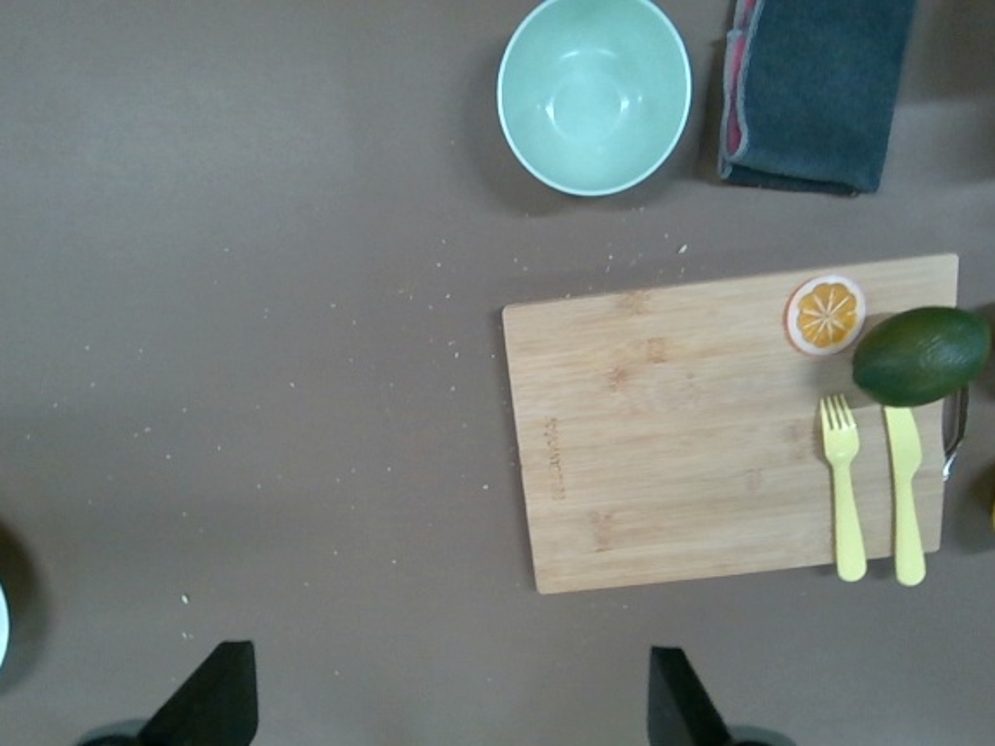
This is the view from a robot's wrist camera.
Width across the slice seen at 828,310, please. Give it in cm. No need to be exact. Don't use digits. six centimetres
What depth does the camera see the yellow fork seen at 838,424 at, in cm? No need to be exact. Don't use digits. fifty centimetres
Compute the norm of the vector from the yellow fork seen at 838,424 to the cutting board seen at 665,402. Give it in cm. No need to be exact. Don't use digits. thirteen centimetres
